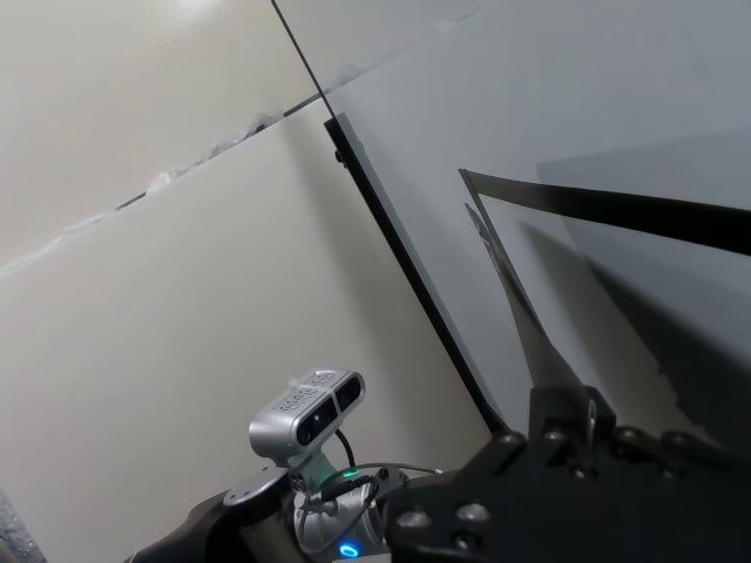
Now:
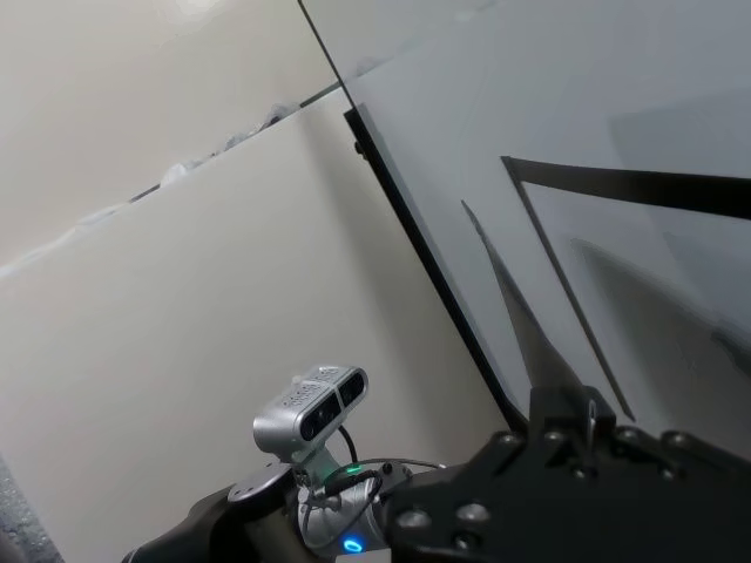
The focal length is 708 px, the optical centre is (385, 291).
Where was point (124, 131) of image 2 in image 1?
[111, 141]
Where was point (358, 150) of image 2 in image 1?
[338, 159]
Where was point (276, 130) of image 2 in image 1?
[260, 139]
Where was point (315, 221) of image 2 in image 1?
[298, 228]
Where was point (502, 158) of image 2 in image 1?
[460, 171]
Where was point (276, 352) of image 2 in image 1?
[260, 357]
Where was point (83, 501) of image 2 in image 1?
[71, 505]
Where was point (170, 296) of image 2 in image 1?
[156, 302]
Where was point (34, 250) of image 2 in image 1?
[22, 258]
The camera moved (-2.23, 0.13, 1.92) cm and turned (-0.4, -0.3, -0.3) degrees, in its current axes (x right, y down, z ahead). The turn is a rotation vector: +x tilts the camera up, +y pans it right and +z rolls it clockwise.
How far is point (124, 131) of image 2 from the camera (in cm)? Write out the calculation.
Match in image 1: (111, 141)
Lens distortion: small
Corrected for the turn = (111, 141) rotated by (0.4, 0.3, 0.3) degrees = (116, 135)
Shift in x = 116 − 124 = -8 px, too small to triangulate
Estimated depth ≈ 120.8 cm
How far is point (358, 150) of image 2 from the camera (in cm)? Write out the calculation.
Match in image 1: (338, 159)
Lens distortion: small
Corrected for the turn = (338, 159) rotated by (0.4, 0.3, 0.3) degrees = (342, 154)
Shift in x = 342 − 358 = -16 px
Pixels from centre = 342 − 385 = -43 px
Depth = (focal length × move right − pixels from centre × move ahead) / shift = (708 × (-2.23) − (-43) × 1.92) / (-16) = (-1578.84 − (-82.56)) / (-16) = -1496.28 / (-16) = 93.5 cm
